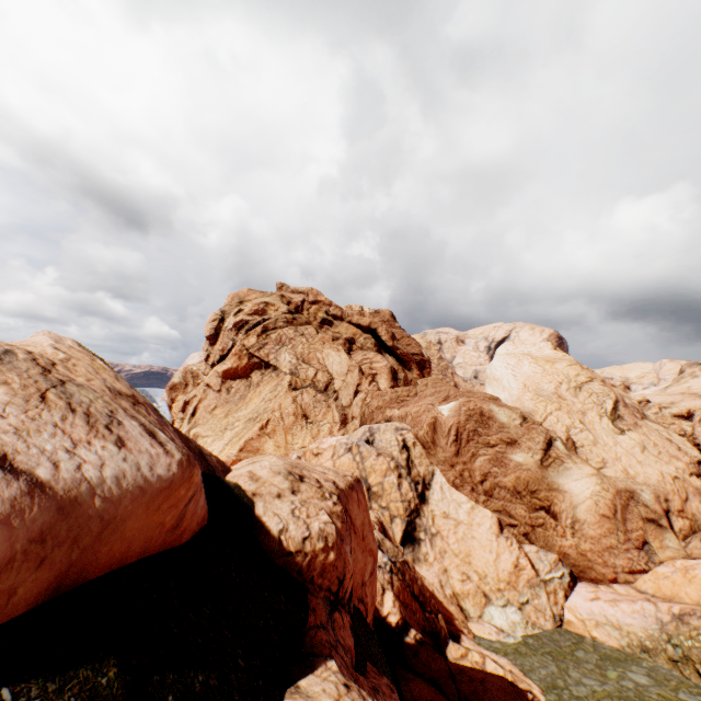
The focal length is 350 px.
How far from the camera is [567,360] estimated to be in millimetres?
35750

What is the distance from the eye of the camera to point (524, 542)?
25062 mm

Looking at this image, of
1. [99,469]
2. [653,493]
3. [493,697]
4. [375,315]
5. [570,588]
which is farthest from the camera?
[375,315]

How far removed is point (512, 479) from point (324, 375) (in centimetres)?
2138

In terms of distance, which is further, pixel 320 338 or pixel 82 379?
pixel 320 338

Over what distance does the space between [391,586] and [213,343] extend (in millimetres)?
35291

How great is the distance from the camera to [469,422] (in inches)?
1118

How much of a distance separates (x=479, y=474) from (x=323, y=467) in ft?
65.7

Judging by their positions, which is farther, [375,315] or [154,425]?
[375,315]

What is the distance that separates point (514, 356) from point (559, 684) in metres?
29.4

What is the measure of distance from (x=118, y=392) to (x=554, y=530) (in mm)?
28552

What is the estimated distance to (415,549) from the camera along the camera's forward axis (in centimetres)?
2472

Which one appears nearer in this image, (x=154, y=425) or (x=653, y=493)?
(x=154, y=425)

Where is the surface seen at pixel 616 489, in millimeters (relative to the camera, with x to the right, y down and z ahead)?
(18839, 9827, 24859)

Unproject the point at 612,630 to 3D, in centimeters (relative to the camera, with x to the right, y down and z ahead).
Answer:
(1468, 1566, 1961)

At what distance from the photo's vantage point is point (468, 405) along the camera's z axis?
29.0 m

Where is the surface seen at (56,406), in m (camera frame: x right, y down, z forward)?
(-3.38, 0.65, 4.03)

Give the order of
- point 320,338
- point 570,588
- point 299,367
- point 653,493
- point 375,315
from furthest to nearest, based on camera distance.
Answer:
point 375,315, point 320,338, point 299,367, point 653,493, point 570,588

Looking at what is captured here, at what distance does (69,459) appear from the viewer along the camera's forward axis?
3535 mm

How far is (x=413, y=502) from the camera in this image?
2605cm

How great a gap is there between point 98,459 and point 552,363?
4034 centimetres

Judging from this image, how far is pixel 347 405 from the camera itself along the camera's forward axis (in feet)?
128

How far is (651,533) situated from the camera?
24.0 meters
